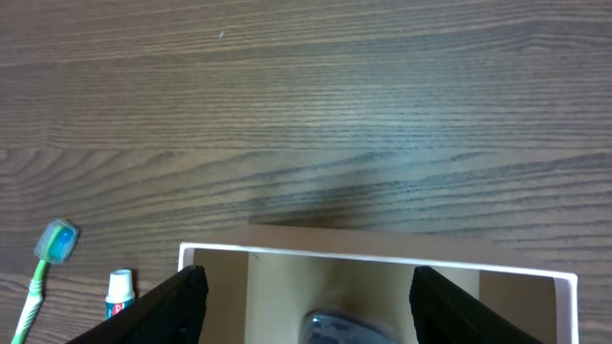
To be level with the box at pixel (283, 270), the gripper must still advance 0.127 metres.
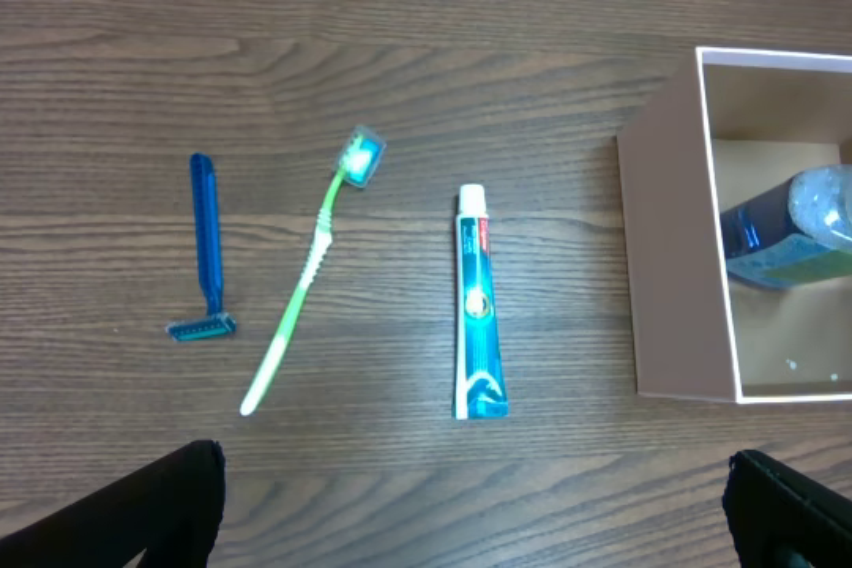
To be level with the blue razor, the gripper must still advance 0.180 metres.
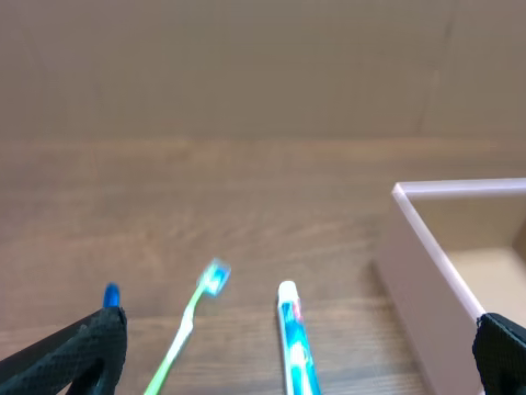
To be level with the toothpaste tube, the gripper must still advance 0.121 metres.
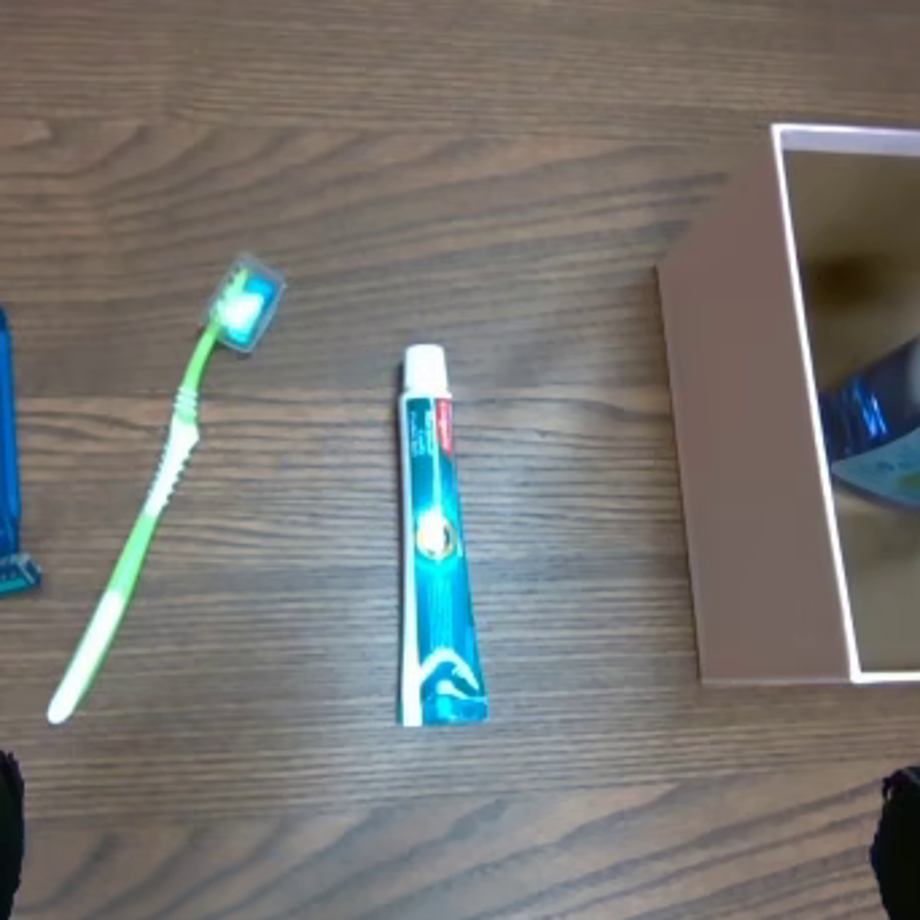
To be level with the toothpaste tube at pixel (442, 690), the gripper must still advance 0.185 metres.
